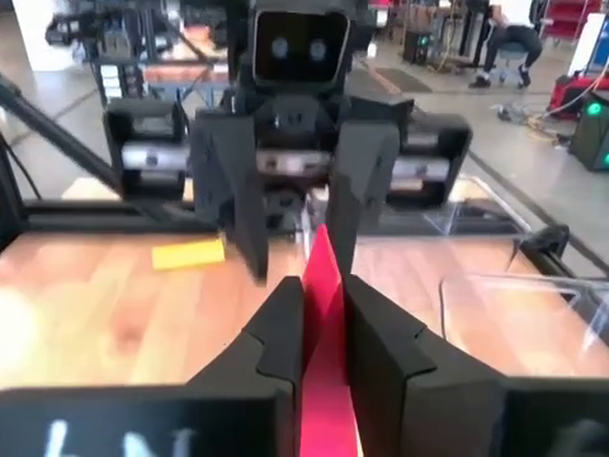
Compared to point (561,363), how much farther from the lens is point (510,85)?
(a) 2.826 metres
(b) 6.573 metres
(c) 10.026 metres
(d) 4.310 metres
(d)
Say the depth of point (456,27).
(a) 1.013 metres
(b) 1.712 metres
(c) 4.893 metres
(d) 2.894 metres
(c)
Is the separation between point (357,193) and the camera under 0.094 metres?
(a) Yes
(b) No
(b)
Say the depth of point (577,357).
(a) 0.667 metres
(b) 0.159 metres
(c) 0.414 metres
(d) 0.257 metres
(c)
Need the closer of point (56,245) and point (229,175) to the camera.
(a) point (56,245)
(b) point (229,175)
(b)
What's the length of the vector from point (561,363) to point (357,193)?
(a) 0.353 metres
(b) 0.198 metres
(a)
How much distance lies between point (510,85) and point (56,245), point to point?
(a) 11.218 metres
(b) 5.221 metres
(b)
